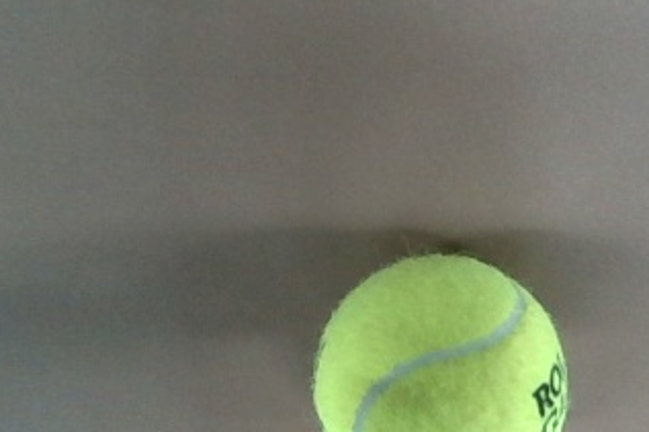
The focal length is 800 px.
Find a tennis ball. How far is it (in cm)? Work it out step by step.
Location: (439, 373)
Opposite edges: (322, 422), (560, 347)
Apparent size = √((560 − 322)² + (422 − 347)²) = 250 px
Physical size ≈ 6.3 cm
Distance from the camera = focal length × physical size ÷ apparent size = 800 × 6.3 ÷ 250 = 20.2 cm
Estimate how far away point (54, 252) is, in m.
0.231
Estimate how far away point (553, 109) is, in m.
0.210
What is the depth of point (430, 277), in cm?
20.3
